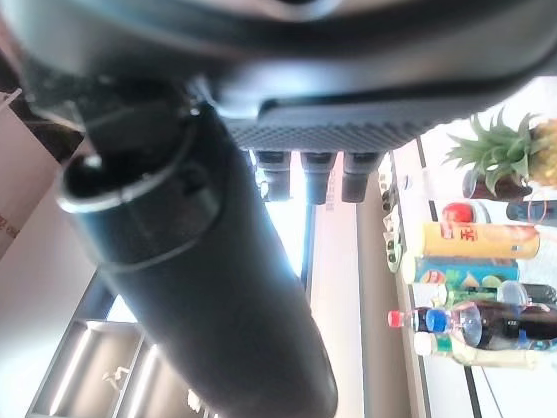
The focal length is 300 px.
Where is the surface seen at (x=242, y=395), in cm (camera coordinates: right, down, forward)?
(-1.0, 5.1, 8.0)

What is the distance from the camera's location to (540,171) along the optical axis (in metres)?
0.313

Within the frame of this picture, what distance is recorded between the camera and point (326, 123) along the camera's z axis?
62 millimetres

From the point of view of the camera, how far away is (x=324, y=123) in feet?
0.205

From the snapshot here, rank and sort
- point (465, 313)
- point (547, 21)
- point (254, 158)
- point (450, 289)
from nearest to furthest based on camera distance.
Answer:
1. point (547, 21)
2. point (254, 158)
3. point (465, 313)
4. point (450, 289)

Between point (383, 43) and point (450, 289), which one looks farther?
point (450, 289)

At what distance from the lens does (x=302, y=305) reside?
86 mm

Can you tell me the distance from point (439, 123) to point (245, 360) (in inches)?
2.76

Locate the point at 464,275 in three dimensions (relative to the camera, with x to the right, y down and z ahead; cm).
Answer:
(33.1, 11.8, 51.9)

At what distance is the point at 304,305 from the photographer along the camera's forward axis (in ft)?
0.283

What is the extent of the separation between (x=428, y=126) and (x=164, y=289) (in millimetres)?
64

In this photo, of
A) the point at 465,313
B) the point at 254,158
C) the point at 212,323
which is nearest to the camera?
the point at 212,323

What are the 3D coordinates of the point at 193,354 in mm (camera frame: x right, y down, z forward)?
(-20, 34, 71)

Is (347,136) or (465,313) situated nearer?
(347,136)

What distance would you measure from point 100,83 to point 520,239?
62.6 centimetres

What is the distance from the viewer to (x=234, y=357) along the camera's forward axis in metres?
0.073

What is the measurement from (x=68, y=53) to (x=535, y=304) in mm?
467

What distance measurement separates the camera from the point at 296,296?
0.268ft

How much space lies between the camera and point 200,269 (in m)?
0.062

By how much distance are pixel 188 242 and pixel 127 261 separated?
0.012 m

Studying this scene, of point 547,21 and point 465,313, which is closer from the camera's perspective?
point 547,21

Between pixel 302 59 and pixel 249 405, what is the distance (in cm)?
8.6

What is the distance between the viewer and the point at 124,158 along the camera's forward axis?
56 mm
